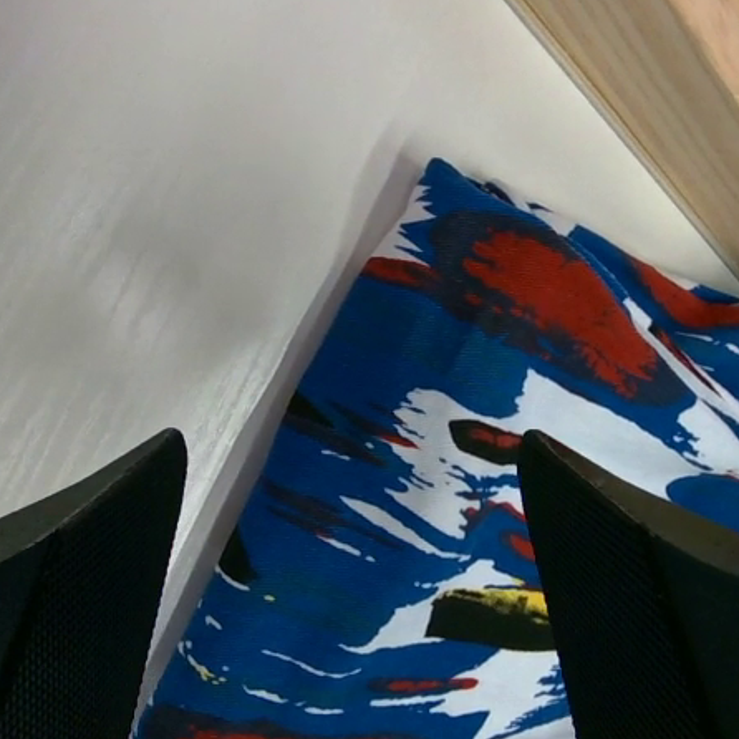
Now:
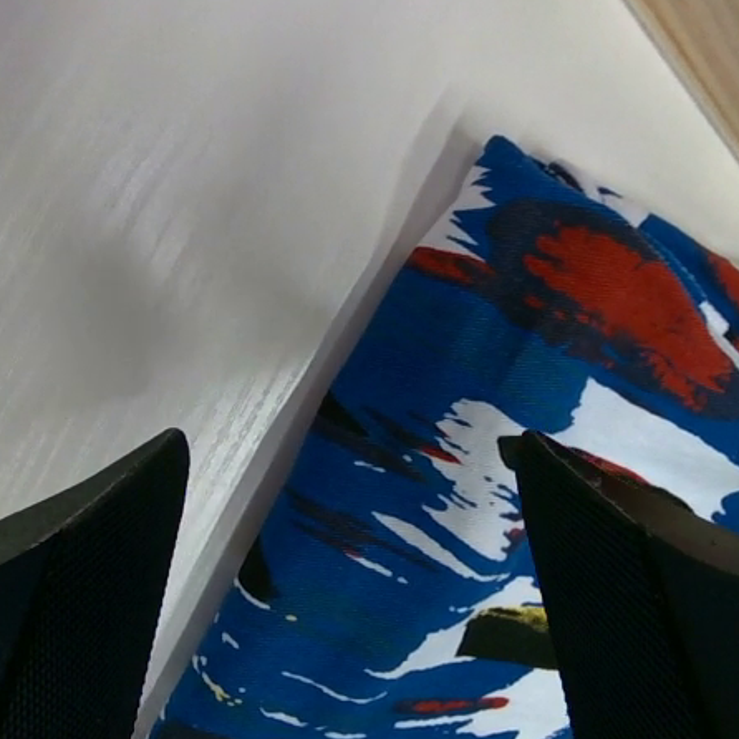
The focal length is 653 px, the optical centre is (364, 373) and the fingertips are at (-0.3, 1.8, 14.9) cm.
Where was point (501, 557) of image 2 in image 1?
[460, 535]
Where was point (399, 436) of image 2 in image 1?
[361, 425]
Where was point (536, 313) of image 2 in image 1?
[475, 309]
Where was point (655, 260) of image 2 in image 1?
[577, 260]
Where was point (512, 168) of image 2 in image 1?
[450, 185]
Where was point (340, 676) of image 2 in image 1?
[317, 653]
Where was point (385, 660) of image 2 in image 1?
[357, 635]
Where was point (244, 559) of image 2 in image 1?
[224, 546]
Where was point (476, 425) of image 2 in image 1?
[429, 411]
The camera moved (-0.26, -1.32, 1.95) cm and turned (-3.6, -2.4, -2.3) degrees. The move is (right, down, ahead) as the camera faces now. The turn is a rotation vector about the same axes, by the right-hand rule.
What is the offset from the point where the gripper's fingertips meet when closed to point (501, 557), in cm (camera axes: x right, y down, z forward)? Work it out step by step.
In image 1: (460, 535)
Lens distortion: small
Corrected for the turn = (460, 535) rotated by (3.6, 2.4, 2.3) degrees = (481, 497)
Disparity in y = 497 - 557 = -60 px
Pixels from centre = 497 - 373 = 124 px
Depth = (focal length * move down - pixels from centre * move ahead) / disparity = (653 * (-1.32) - 124 * 1.95) / (-60) = (-861.96 - 241.8) / (-60) = -1103.76 / (-60) = 18.4 cm
Right of the camera = (x - centre x) * depth / focal length = (501 - 364) * 18.4 / 653 = 3.9 cm
Down from the camera = (y - centre y) * depth / focal length = (557 - 373) * 18.4 / 653 = 5.2 cm
From the fingertips = (right, down, depth) - fingertips = (3.9, 5.2, 18.4) - (-0.3, 1.8, 14.9) = (4.2, 3.4, 3.5) cm
Between the fingers? no
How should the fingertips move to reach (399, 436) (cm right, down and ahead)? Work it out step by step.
In image 1: (361, 425)
Lens distortion: small
Corrected for the turn = (361, 425) rotated by (3.6, 2.4, 2.3) degrees = (387, 384)
Disparity in y = 384 - 436 = -52 px
Pixels from centre = 384 - 373 = 11 px
Depth = (focal length * move down - pixels from centre * move ahead) / disparity = (653 * (-1.32) - 11 * 1.95) / (-52) = (-861.96 - 21.45) / (-52) = -883.41 / (-52) = 17.0 cm
Right of the camera = (x - centre x) * depth / focal length = (399 - 364) * 17.0 / 653 = 0.9 cm
Down from the camera = (y - centre y) * depth / focal length = (436 - 373) * 17.0 / 653 = 1.6 cm
From the fingertips = (right, down, depth) - fingertips = (0.9, 1.6, 17.0) - (-0.3, 1.8, 14.9) = (1.2, -0.2, 2.1) cm
Between the fingers? maybe
